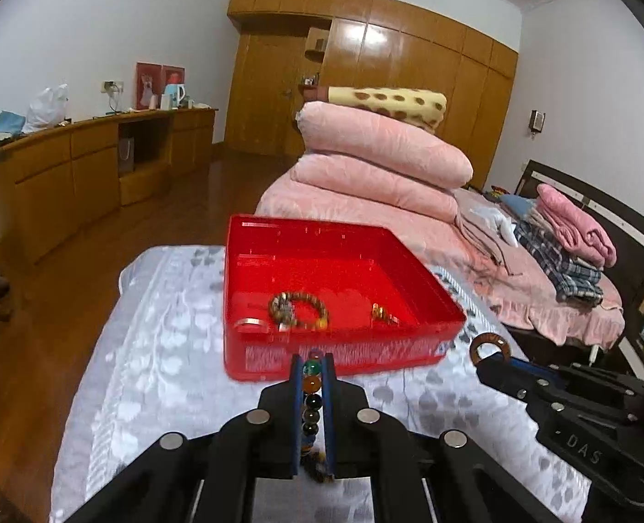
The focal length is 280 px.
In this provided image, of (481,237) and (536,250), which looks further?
(536,250)

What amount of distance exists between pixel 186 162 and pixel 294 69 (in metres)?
2.062

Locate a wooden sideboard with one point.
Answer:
[81,169]

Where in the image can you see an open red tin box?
(442, 319)

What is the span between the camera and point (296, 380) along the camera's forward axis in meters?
0.094

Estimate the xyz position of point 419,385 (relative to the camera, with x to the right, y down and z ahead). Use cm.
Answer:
(10.5, 12.9, 26.6)

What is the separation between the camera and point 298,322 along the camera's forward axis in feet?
0.997

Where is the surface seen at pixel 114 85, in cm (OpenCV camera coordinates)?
(-150.4, -138.0, 135.7)

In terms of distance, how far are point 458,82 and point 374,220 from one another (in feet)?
9.948

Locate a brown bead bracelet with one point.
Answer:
(299, 309)

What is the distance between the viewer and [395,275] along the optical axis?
1.390ft

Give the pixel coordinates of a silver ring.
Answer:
(249, 321)

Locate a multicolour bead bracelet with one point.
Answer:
[311, 392]

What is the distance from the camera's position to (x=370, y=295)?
0.396 m

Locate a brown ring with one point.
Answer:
(490, 345)

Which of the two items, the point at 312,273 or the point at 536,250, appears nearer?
the point at 312,273

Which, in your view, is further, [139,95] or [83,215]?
[139,95]

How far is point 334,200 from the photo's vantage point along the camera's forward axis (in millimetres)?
904

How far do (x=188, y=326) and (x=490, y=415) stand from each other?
346 millimetres

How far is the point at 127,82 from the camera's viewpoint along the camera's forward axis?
4.874ft

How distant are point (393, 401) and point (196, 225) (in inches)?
60.38

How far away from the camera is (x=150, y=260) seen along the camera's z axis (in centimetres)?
35.2

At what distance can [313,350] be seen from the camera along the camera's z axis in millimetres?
224
